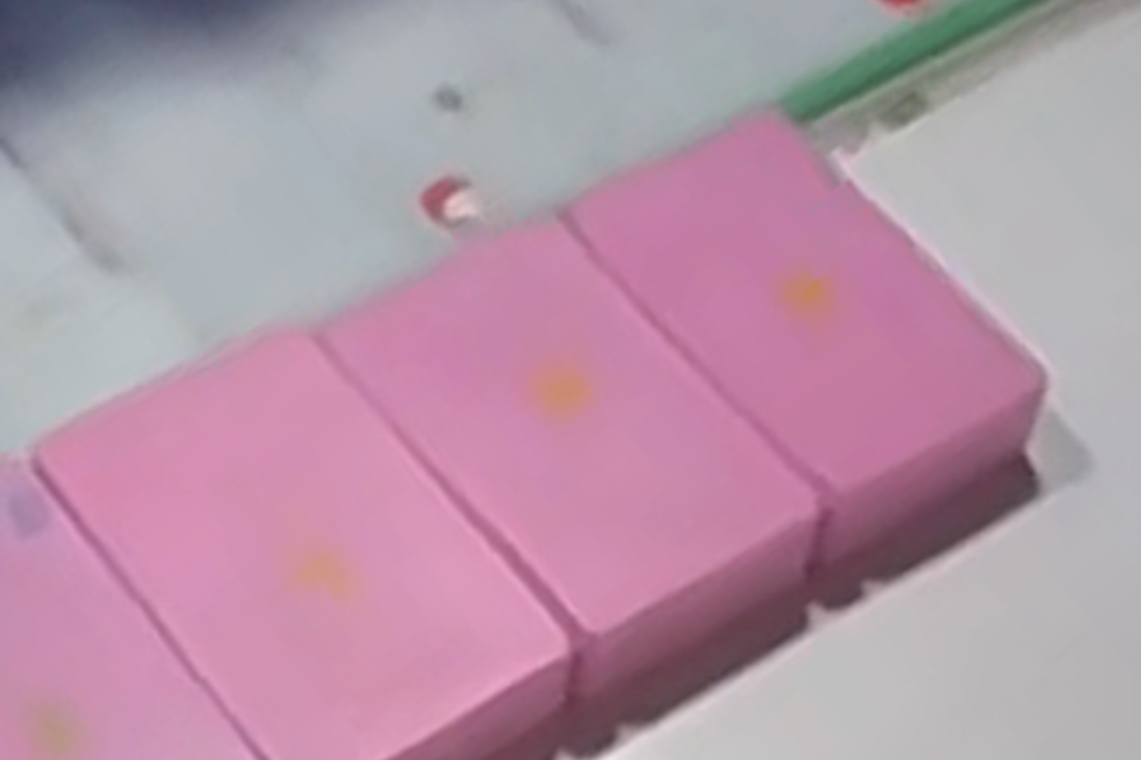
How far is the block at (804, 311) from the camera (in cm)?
38.1
